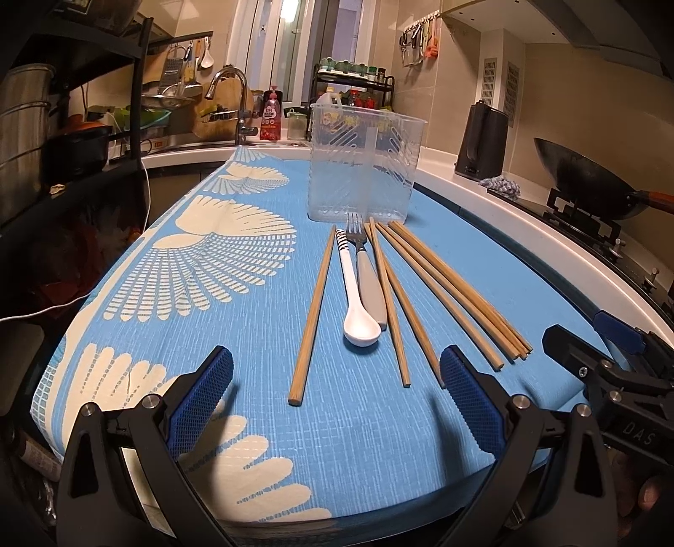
Q1. The surface at column 474, row 425 or the surface at column 149, row 216: which one is farther away from the camera?
A1. The surface at column 149, row 216.

Q2. How much distance separates the camera from the surface at column 163, row 110?
A2. 0.775 meters.

Q3. The surface at column 253, row 340 and the surface at column 298, row 217: which is further from the camera?
A3. The surface at column 298, row 217.

Q4. How far is the surface at column 497, row 274 from where the picture was taken?
A4. 0.265 meters.

Q5. How long would a straight line from the surface at column 298, row 217 to the surface at column 497, row 274 be?
A5. 0.261 meters.

Q6. Camera distance of the surface at column 465, row 412?
A6. 0.082 meters.

